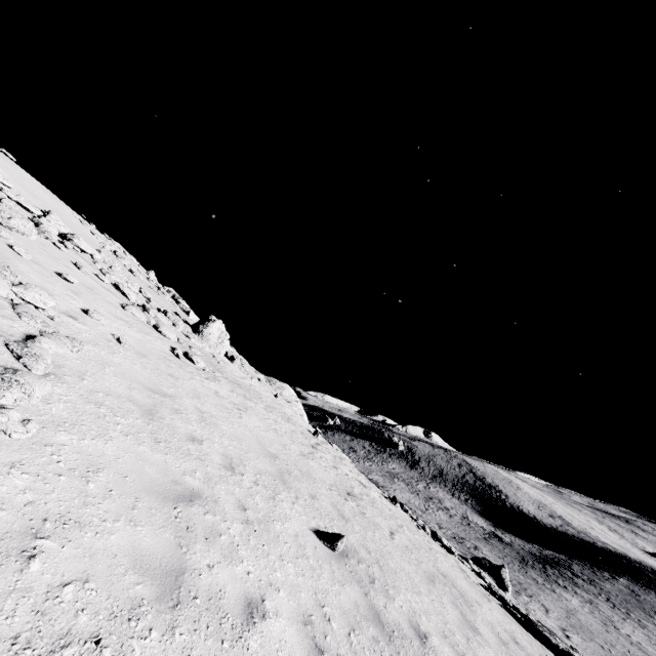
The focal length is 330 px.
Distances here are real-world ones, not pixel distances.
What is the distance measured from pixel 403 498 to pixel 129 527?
216ft

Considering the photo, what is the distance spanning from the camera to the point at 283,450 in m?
12.7

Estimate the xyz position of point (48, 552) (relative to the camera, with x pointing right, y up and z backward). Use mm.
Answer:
(-2625, -2114, -3082)

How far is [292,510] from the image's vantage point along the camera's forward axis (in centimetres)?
785

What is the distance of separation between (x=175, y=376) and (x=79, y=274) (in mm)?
6228

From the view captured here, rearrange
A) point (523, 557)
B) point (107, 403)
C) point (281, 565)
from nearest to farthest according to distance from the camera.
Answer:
point (281, 565), point (107, 403), point (523, 557)

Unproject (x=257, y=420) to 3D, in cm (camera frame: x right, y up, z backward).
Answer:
(-310, -409, -1448)

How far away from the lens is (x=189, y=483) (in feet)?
19.2

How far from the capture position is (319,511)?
8.96m

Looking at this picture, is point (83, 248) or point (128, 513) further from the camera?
point (83, 248)

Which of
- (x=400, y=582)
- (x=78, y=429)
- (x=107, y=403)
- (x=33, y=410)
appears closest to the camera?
(x=33, y=410)

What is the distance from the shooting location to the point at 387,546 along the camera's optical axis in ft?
32.8

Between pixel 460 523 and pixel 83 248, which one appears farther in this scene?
pixel 460 523

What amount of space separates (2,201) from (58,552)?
1454 cm

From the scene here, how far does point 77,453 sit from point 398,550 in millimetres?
9592

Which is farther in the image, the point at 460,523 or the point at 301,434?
the point at 460,523

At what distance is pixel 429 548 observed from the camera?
42.8 feet

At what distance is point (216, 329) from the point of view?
26281 mm

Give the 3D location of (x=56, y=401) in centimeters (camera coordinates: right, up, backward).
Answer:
(-429, -116, -519)

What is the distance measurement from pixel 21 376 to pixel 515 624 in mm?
14794

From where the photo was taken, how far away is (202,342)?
22.2 m

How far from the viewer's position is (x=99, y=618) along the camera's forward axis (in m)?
2.90

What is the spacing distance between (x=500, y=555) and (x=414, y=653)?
2087 inches
